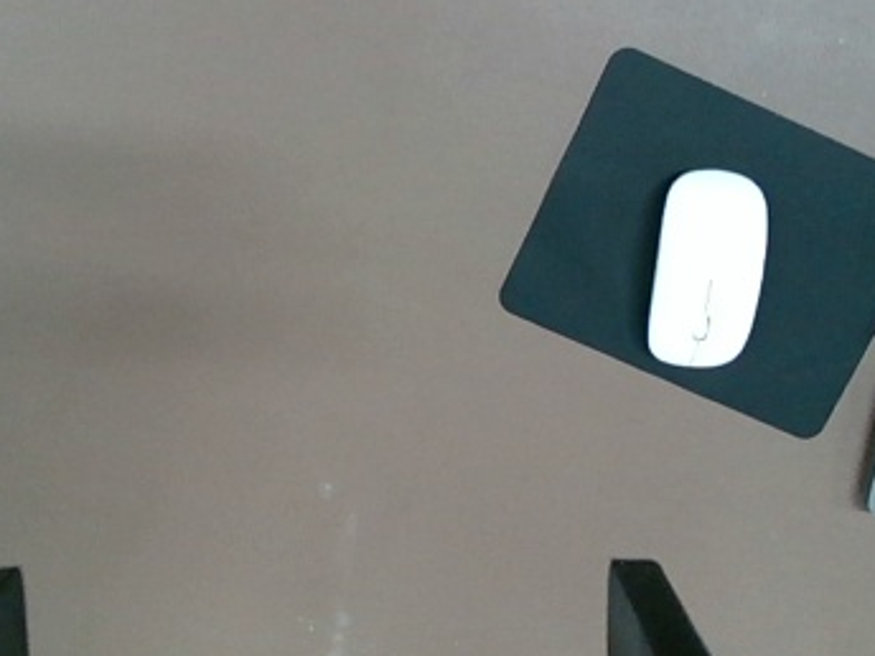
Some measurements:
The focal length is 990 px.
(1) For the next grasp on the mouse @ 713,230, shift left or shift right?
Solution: right
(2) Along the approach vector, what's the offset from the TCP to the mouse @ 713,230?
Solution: 14.7 in or so.
